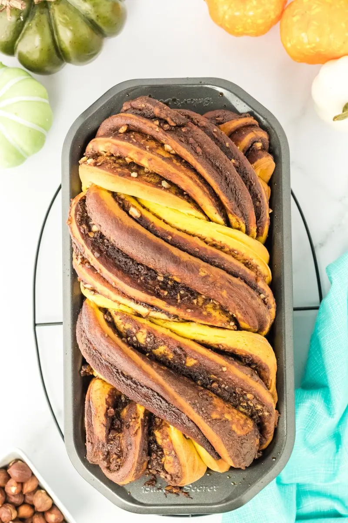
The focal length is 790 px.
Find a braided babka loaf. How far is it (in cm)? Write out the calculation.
Pixel: (175, 295)
Opposite edges: (167, 106), (180, 486)
Apparent span = sqrt((180 - 167)**2 + (486 - 106)**2) = 380 px
Actual span ~ 20.9 cm
Depth = focal length * actual span / apparent span = 790 * 20.9 / 380 = 43.5 cm
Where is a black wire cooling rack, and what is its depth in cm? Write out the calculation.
Pixel: (60, 323)
Opposite edges: (33, 319), (312, 248)
Apparent span = sqrt((312 - 33)**2 + (319 - 248)**2) = 288 px
Actual span ~ 19.9 cm
Depth = focal length * actual span / apparent span = 790 * 19.9 / 288 = 54.6 cm
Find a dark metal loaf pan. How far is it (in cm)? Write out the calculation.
Pixel: (281, 332)
Opposite edges: (181, 81), (187, 514)
Apparent span = sqrt((187 - 181)**2 + (514 - 81)**2) = 433 px
Actual span ~ 25.2 cm
Depth = focal length * actual span / apparent span = 790 * 25.2 / 433 = 46.0 cm
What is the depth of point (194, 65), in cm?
55.0
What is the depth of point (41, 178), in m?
0.552
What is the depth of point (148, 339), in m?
0.435
